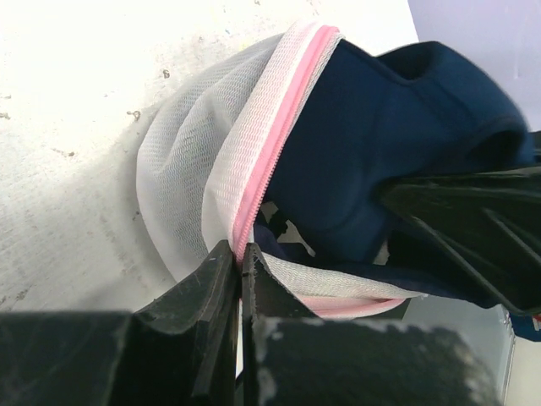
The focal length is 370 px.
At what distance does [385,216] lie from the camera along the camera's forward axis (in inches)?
6.66

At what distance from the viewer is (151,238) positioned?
0.19 meters

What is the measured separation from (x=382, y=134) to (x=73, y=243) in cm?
15.2

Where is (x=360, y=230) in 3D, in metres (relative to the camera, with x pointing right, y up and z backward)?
(0.041, -0.013, -0.171)

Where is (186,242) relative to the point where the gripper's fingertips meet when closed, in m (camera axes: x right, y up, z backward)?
(-0.032, -0.002, -0.044)

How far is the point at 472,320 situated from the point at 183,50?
63.1 centimetres

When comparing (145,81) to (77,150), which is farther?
(145,81)

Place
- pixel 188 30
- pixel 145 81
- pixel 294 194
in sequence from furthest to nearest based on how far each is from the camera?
pixel 188 30
pixel 145 81
pixel 294 194

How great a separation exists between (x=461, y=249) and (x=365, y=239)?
0.131 ft

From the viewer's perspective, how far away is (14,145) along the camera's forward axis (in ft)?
0.53

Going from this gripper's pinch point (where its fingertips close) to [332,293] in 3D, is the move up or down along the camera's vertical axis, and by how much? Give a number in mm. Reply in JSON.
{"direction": "down", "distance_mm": 24}

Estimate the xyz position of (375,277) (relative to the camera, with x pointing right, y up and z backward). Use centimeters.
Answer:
(5.2, -3.7, -18.4)

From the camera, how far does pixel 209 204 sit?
13.8 cm

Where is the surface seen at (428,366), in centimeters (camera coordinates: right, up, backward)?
(1.3, -1.4, -3.1)

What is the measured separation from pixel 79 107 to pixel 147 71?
0.166 ft

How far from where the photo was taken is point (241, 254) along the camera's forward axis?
0.13 metres

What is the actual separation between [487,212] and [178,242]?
141mm

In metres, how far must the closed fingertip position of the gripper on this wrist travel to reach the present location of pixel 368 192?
0.06

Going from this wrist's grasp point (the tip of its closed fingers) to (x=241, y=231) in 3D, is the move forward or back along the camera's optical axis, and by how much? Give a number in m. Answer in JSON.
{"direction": "back", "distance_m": 0.020}

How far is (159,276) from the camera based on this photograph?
0.21m

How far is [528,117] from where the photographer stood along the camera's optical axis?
0.60 metres

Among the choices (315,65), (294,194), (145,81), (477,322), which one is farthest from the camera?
(477,322)

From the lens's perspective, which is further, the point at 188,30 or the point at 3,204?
the point at 188,30

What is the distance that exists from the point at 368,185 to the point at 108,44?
160 mm

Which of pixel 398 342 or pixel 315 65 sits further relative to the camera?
pixel 315 65

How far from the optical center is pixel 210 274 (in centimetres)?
10.3

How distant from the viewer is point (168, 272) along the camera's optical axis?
212 mm
